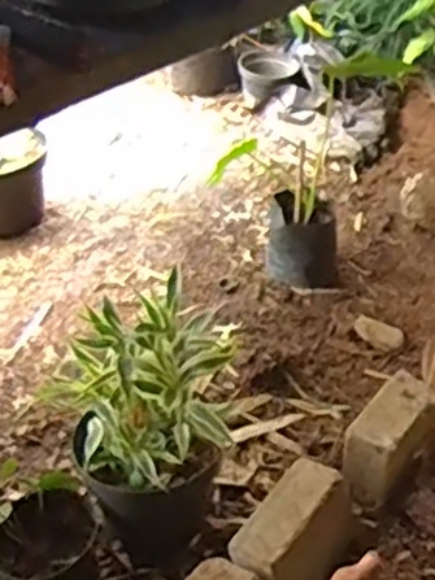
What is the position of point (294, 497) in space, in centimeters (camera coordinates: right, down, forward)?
(10.1, 27.1, 107.6)

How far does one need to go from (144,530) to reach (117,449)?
0.519 ft

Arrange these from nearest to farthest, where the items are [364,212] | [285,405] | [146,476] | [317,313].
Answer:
[146,476], [285,405], [317,313], [364,212]

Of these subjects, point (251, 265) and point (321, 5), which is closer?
point (251, 265)

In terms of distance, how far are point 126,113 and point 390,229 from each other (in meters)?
0.848

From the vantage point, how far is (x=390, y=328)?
1522 mm

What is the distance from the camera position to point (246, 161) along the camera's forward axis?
2.021 m

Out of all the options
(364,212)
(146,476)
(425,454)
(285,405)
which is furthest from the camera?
(364,212)

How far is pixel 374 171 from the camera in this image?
2014mm

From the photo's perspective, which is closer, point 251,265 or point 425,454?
point 425,454

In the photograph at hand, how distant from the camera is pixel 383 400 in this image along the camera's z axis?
3.984 ft

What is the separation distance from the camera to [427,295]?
1.649 m

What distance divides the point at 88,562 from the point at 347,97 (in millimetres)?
1488

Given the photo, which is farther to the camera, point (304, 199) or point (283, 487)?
point (304, 199)

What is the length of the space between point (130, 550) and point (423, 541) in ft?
1.365

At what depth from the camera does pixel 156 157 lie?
2.135m

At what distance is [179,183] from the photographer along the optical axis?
2003 mm

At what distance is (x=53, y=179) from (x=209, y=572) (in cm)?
124.5

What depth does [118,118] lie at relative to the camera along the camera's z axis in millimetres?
2243

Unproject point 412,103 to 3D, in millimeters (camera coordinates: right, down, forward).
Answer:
(557, -534, 2270)

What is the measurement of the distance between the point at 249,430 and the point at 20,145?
84.1 centimetres

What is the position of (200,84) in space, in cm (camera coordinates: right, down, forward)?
(-4.8, -58.9, 230.1)

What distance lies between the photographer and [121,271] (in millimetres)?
1710
